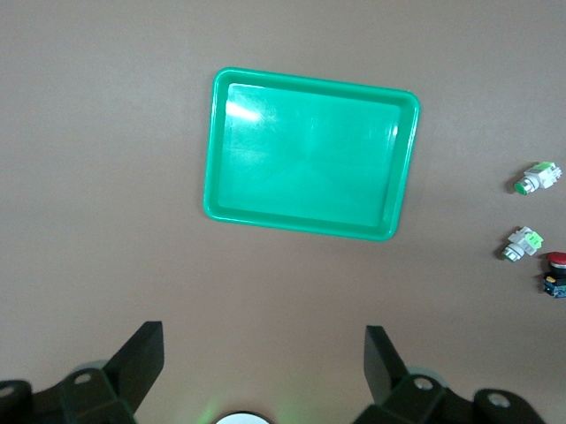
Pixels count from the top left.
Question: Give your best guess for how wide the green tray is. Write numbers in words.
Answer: Thirty-four centimetres.

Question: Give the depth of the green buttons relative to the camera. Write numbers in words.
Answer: Sixty centimetres.

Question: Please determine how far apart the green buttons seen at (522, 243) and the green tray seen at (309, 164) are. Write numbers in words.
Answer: Forty centimetres.

